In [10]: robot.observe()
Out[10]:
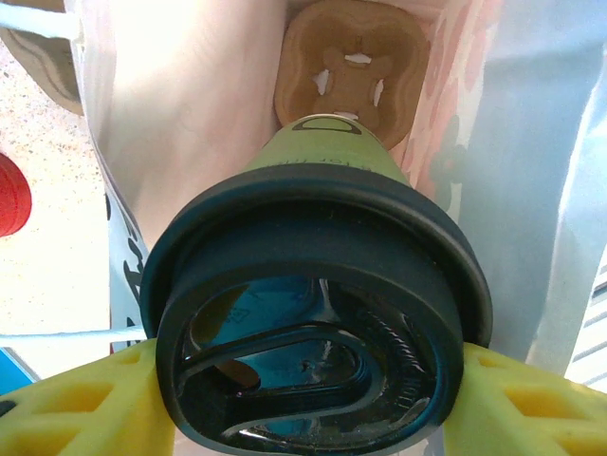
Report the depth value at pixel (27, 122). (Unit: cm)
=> 34.6 cm
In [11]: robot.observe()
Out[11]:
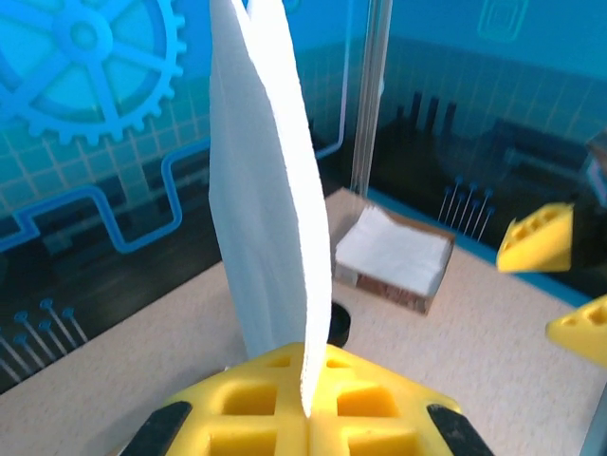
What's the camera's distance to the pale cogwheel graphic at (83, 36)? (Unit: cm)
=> 47.3 cm
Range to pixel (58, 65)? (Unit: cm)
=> 46.8 cm
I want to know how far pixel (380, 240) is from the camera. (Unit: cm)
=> 84.7 cm
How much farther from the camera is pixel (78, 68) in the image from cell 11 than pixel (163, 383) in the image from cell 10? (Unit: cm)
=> 40.1 cm
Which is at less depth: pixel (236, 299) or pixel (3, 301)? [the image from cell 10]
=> Pixel (236, 299)
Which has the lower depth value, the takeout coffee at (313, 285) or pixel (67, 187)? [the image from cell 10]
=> The takeout coffee at (313, 285)
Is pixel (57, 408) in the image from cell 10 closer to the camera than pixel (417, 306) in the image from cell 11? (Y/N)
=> Y
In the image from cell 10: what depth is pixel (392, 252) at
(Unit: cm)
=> 7.1 cm
